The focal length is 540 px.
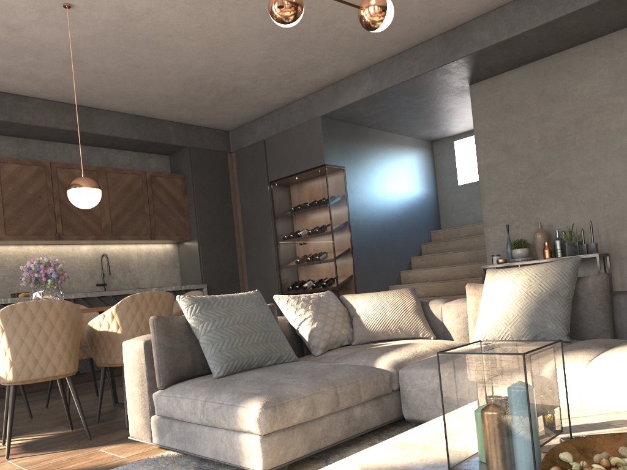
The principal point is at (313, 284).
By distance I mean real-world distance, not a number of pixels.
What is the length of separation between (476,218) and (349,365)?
557 cm

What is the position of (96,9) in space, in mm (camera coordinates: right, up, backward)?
(-1670, 2117, -4160)

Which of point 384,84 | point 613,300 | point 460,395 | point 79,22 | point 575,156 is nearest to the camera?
point 460,395

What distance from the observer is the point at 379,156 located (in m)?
7.07

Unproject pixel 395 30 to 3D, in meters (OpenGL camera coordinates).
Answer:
(0.76, 2.35, -5.00)

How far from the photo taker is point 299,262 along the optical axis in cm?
672

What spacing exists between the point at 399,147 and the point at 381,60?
1875 millimetres

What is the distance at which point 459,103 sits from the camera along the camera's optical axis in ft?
20.8

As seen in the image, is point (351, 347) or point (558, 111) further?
point (558, 111)

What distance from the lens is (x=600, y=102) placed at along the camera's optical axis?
193 inches

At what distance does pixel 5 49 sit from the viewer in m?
4.64

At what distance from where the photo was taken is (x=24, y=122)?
562 cm

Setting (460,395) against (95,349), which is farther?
(95,349)

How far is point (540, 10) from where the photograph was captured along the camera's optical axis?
14.8ft

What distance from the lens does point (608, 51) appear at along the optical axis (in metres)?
4.82

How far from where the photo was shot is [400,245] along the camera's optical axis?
23.7 ft

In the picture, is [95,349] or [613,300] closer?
[613,300]

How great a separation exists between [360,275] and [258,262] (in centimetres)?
147

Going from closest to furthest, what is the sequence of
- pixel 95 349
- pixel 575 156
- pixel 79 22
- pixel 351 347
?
pixel 351 347, pixel 95 349, pixel 79 22, pixel 575 156

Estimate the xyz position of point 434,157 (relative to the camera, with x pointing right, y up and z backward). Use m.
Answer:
(1.79, 1.88, -8.02)

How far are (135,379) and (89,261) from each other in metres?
4.25

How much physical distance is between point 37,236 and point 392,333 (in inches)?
168

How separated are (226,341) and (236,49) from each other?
11.5 feet
